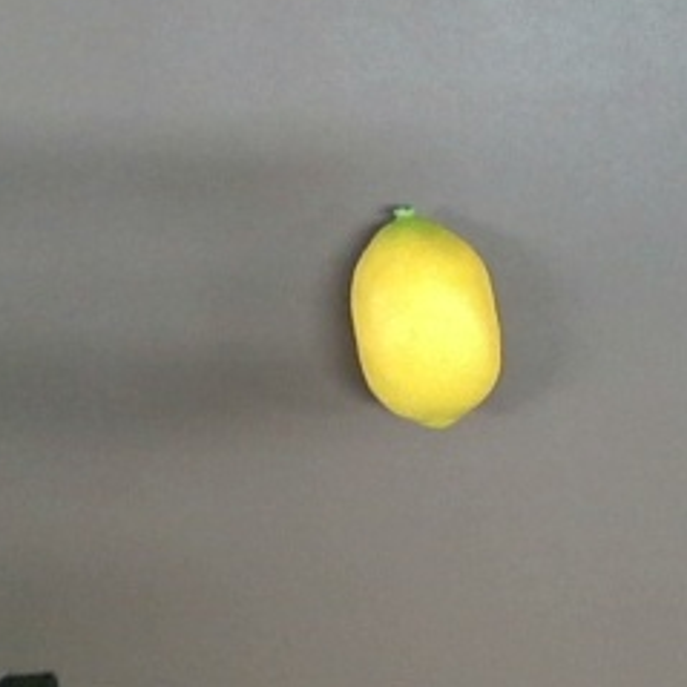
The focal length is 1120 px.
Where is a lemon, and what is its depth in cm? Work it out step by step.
Location: (423, 311)
Endpoints: (408, 207), (441, 426)
Apparent size = sqrt((441 - 408)^2 + (426 - 207)^2) = 221 px
Physical size: about 9.2 cm
Depth = focal length * physical size / apparent size = 1120 * 9.2 / 221 = 46.6 cm
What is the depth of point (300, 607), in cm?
51.4
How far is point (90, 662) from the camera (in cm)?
51.4
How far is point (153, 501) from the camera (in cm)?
50.3
